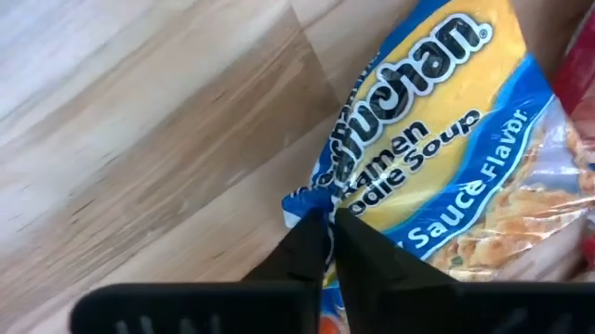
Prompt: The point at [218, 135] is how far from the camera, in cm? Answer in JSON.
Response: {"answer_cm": 9.9}

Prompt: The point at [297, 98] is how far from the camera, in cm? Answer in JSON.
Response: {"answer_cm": 10.3}

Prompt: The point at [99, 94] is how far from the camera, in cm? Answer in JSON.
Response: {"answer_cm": 8.1}

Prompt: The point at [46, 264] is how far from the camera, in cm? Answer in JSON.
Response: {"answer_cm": 9.6}

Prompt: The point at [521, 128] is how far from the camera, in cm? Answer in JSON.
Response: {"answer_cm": 10.1}

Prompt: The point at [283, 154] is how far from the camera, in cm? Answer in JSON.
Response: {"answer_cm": 11.1}

